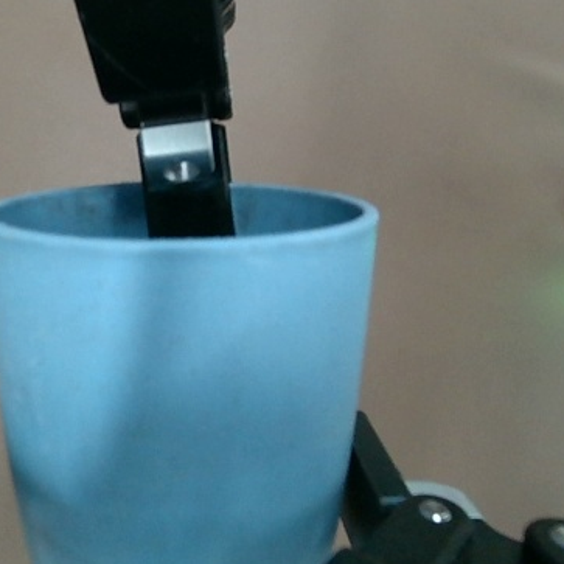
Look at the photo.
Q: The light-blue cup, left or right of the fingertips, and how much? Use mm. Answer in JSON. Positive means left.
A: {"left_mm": -8}
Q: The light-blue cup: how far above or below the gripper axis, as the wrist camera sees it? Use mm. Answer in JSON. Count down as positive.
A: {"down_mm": -41}
